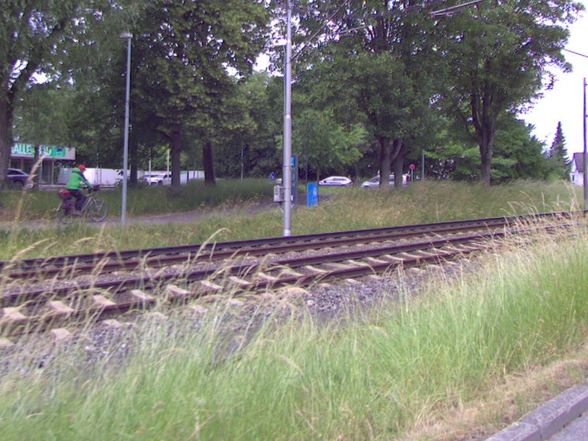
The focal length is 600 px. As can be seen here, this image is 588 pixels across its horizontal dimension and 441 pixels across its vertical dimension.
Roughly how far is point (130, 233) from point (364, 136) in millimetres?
45091

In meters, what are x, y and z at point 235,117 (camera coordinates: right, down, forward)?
(-2.46, -4.09, 24.33)

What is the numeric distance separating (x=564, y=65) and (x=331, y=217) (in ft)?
72.8

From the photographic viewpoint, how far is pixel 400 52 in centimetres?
2884

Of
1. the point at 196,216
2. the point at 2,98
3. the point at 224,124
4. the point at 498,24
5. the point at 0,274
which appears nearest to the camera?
the point at 0,274

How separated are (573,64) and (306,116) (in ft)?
69.4

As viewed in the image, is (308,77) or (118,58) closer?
(118,58)

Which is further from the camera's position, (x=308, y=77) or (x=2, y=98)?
(x=308, y=77)

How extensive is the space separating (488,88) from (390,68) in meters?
13.0

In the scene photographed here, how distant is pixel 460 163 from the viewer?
67546 mm

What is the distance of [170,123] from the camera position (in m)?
24.5

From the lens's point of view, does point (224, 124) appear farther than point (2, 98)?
Yes

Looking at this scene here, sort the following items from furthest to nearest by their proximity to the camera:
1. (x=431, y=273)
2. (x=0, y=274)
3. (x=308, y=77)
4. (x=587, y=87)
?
(x=587, y=87)
(x=308, y=77)
(x=431, y=273)
(x=0, y=274)

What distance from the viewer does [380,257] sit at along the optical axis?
1327 centimetres

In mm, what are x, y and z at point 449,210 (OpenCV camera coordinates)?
(7415, -480, 29885)

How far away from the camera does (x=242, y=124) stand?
24.1 metres

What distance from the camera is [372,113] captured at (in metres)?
29.7

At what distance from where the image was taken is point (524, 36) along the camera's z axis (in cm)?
3474

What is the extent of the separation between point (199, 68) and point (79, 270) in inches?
620

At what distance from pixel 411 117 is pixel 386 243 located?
1524 cm

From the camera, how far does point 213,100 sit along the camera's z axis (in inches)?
976

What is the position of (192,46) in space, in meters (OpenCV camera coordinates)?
(-4.36, -7.18, 24.79)

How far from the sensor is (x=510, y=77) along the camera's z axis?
117 feet
